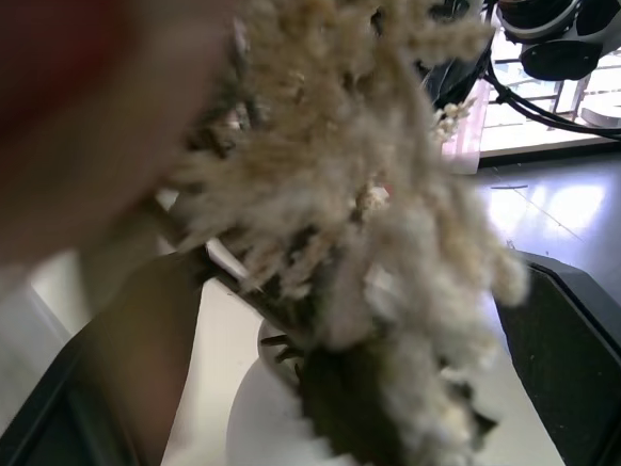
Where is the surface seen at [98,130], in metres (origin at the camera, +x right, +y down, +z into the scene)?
(-0.034, -0.017, 0.067)

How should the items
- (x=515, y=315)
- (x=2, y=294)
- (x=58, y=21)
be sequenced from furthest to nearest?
(x=2, y=294) → (x=515, y=315) → (x=58, y=21)

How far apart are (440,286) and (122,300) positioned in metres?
0.054

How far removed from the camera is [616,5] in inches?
11.69

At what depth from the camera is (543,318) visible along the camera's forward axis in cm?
7.8

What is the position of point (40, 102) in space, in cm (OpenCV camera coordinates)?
(-4.1, -2.0, 6.3)

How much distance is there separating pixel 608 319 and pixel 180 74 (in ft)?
0.262

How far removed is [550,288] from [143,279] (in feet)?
0.246

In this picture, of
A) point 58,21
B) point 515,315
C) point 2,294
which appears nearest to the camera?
point 58,21

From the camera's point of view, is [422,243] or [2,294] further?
[2,294]

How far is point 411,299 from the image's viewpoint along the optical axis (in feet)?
0.213

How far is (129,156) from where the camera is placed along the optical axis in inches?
2.76

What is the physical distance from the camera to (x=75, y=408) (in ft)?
0.207

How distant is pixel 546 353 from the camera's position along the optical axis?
3.06 inches

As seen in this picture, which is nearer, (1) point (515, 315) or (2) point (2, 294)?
(1) point (515, 315)

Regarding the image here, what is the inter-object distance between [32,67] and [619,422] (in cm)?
10.2

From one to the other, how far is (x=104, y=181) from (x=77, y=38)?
0.022 meters

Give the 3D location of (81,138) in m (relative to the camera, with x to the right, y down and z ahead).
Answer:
(-0.037, -0.015, 0.067)

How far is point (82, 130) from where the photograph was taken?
6.7cm

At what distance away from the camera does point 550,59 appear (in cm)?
34.3

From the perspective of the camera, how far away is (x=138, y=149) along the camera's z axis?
0.070m
